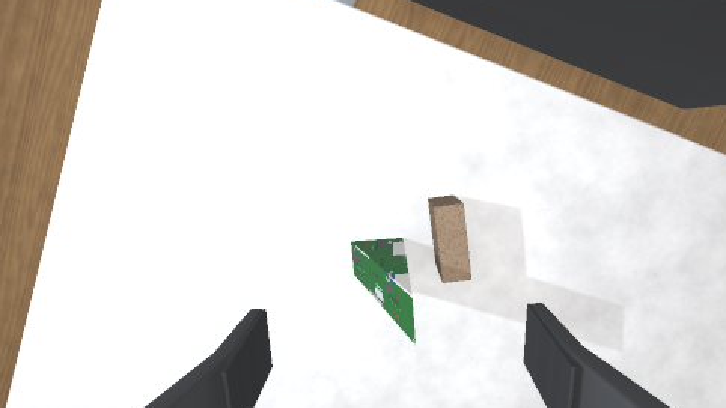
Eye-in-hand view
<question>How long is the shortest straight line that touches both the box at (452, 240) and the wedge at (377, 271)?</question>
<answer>about 3 cm</answer>
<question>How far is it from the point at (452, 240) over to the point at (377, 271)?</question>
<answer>about 8 cm</answer>
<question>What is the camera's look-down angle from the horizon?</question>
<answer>about 80 deg</answer>
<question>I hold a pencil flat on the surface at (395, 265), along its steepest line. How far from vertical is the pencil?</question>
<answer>about 0 deg</answer>
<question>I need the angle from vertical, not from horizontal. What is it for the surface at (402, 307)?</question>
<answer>about 20 deg</answer>
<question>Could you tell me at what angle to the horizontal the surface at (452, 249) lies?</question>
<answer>about 0 deg</answer>
